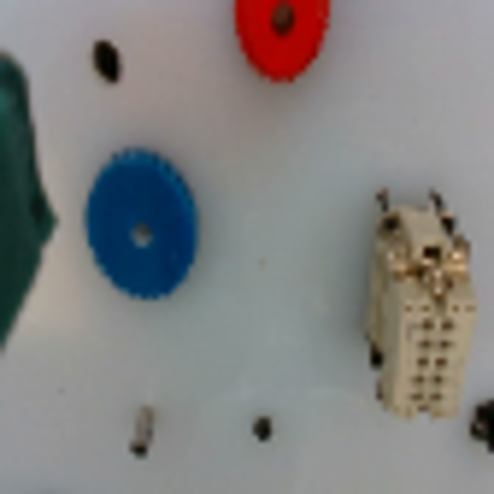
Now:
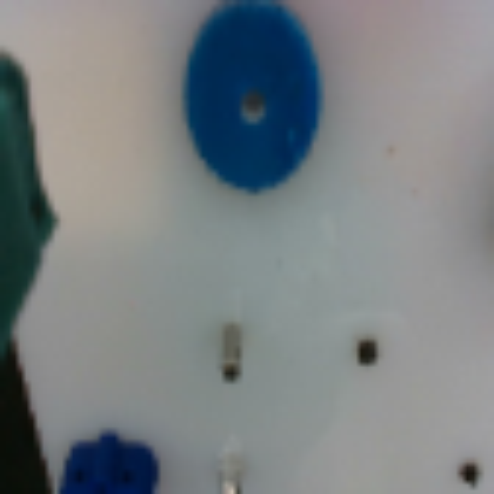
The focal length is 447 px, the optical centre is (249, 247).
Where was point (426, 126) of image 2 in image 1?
out of view
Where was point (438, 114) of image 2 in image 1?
out of view
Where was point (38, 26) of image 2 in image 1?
out of view
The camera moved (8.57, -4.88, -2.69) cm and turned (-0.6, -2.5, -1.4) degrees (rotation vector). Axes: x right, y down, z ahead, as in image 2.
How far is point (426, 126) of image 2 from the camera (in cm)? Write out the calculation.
Match in image 1: out of view, so can't triangulate
Estimated depth ≈ 29.8 cm
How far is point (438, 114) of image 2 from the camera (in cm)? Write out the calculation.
Match in image 1: out of view, so can't triangulate
Estimated depth ≈ 29.5 cm
